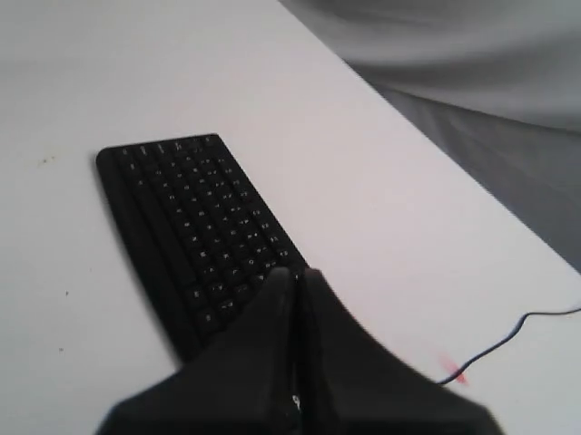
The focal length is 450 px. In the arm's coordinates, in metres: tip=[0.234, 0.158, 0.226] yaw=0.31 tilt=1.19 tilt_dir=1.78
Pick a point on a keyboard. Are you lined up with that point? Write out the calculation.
Keyboard: pixel (204, 240)
Going straight down, the gripper lands: below the picture
Error right in the picture ≈ -0.020 m
Error up in the picture ≈ 0.216 m
Picture right, in the arm's axes = (cos(yaw), sin(yaw)) = (cos(0.31), sin(0.31)) = (0.952, 0.305)
Picture up, in the arm's axes = (-sin(yaw), cos(yaw)) = (-0.305, 0.952)
Move = error right × picture right + error up × picture up = -0.020 × (0.952, 0.305) + 0.216 × (-0.305, 0.952) = (-0.085, 0.200) m
New position = tip + move = (0.234, 0.158) + (-0.085, 0.200) = (0.149, 0.358) m
Length of the move = √((-0.085)² + 0.200²) = 0.217 m
Lined up (within 0.02 m)? 0.217 ≥ 0.02, so no
